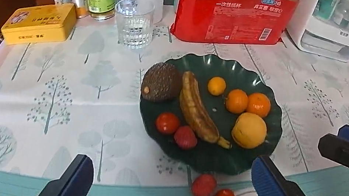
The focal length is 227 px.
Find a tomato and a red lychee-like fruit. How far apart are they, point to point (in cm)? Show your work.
Tomato: pixel (168, 122), depth ≈ 32.4 cm
Red lychee-like fruit: pixel (185, 137), depth ≈ 31.1 cm
Difference in the image plane ≈ 3.1 cm
Depth difference = 32.4 − 31.1 = 1.3 cm
Distance = √(difference in the image plane² + depth difference²) = √(3.1² + 1.3²) = 3.4 cm
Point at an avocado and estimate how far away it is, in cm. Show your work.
Pixel: (160, 81)
Opposite edges: (160, 102), (162, 62)
Apparent size = √((162 − 160)² + (102 − 62)²) = 40 px
Actual size ≈ 6.1 cm
Distance from the camera = focal length × actual size ÷ apparent size = 227 × 6.1 ÷ 40 = 34.6 cm
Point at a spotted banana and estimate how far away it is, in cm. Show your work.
Pixel: (196, 109)
Opposite edges: (185, 120), (206, 109)
Apparent size = √((206 − 185)² + (120 − 109)²) = 24 px
Actual size ≈ 3.6 cm
Distance from the camera = focal length × actual size ÷ apparent size = 227 × 3.6 ÷ 24 = 34.1 cm
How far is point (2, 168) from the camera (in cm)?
27.3
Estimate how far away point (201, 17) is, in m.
0.44
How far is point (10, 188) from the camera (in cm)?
25.6
